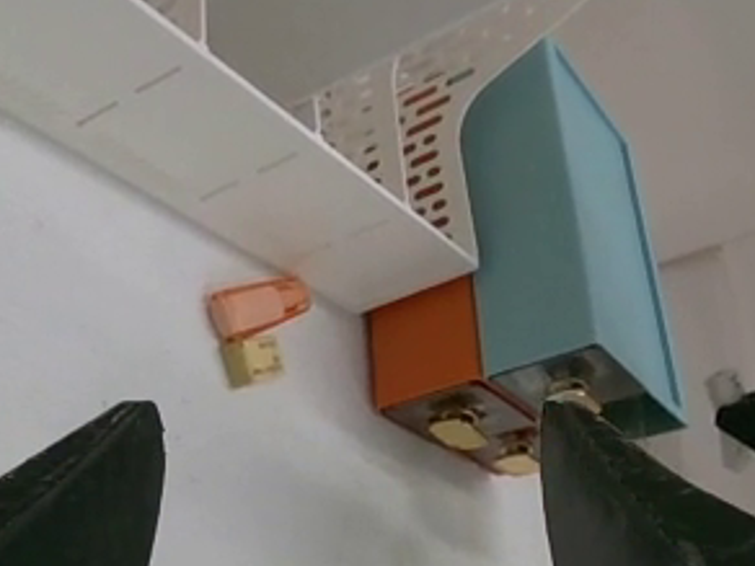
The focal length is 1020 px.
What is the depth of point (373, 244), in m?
0.556
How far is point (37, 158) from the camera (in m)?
0.433
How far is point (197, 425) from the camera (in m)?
0.472
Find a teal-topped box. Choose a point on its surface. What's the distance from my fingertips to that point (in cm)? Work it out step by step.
Where the fingertips would meet: at (344, 422), depth ≈ 14.9 cm
Teal-topped box: at (570, 308), depth ≈ 56.3 cm
Forward = object depth - fingertip depth = 56.3 - 14.9 = 41.4 cm
Right of the fingertips ≈ 10.9 cm
Down from the fingertips ≈ -1.8 cm
Straight-line distance = √(forward² + right² + down²) = √(41.4² + 10.9² + (-1.8)²) = 42.8 cm
